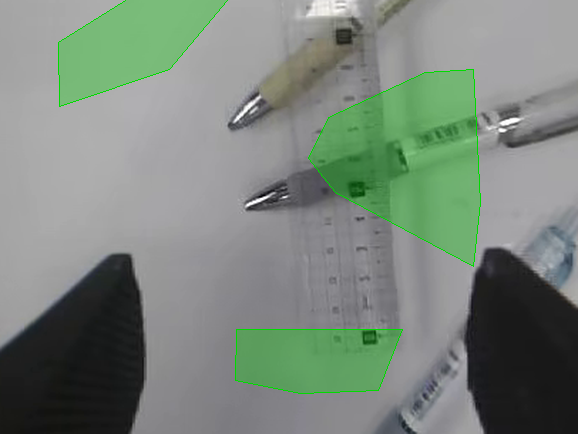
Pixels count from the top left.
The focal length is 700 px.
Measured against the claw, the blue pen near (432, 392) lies right.
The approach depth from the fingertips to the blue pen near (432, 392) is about 76 mm.
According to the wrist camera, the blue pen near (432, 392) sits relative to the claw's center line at 106 mm down.
